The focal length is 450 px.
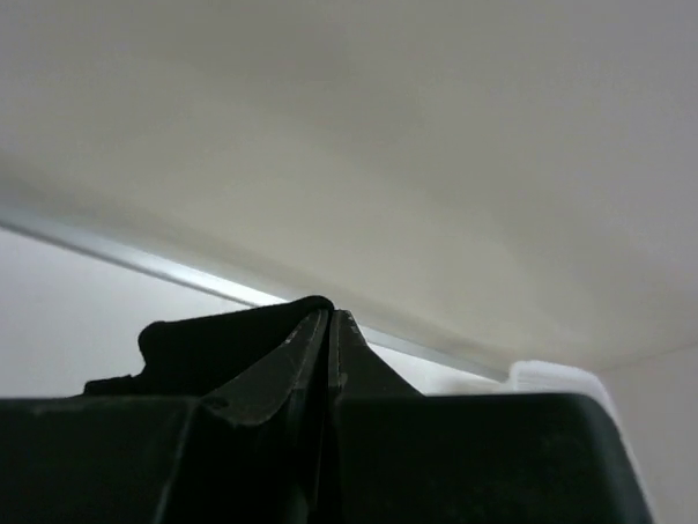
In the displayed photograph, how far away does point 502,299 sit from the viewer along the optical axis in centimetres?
56.4

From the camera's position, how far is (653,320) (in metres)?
0.605

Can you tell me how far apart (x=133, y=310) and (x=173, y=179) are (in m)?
0.133

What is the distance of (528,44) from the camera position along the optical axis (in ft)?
0.949

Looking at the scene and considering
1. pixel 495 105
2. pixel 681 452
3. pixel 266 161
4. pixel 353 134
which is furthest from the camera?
pixel 681 452

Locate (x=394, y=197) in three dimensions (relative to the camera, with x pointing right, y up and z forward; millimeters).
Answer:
(41, 58, 409)

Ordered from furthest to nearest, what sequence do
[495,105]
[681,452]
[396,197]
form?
[681,452]
[396,197]
[495,105]

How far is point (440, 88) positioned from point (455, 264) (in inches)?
8.95

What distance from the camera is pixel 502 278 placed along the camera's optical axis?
1.711ft

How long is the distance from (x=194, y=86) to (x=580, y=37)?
0.257 metres

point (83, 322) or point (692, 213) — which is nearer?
point (83, 322)

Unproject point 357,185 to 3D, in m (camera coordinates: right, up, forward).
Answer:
(0.008, 0.067, 0.398)

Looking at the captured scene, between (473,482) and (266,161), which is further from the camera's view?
(266,161)

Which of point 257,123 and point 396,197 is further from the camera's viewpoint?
point 396,197

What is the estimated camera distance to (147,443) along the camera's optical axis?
0.031 m

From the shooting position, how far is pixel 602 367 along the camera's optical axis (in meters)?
0.746

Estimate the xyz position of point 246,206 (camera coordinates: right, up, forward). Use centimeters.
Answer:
(-9.6, 5.2, 42.2)

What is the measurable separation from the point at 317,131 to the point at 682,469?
0.692 metres

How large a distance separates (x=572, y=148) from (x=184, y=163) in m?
0.317

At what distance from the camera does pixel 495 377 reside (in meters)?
0.726

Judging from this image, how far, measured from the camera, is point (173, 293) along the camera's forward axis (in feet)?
1.501

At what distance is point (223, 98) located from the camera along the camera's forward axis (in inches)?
12.74

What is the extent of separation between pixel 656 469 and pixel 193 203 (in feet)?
2.412
